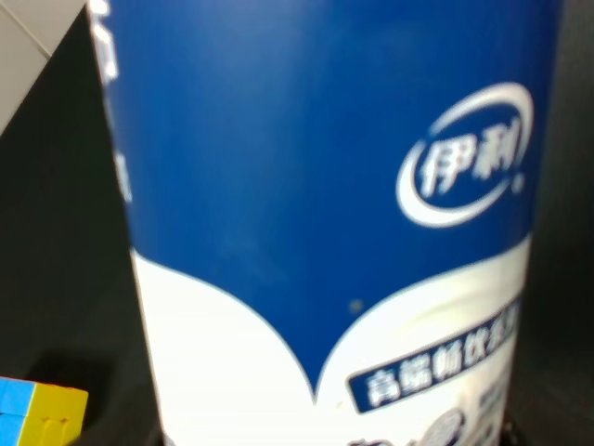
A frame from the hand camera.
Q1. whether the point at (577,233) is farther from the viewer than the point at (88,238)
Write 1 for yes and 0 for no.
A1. 0

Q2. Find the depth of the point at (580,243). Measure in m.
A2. Close to 0.336 m.

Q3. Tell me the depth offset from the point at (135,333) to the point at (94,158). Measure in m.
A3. The gap is 0.073 m.

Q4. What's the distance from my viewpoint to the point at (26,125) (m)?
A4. Around 0.490 m.

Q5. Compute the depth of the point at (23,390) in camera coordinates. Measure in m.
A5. I'd estimate 0.323 m.

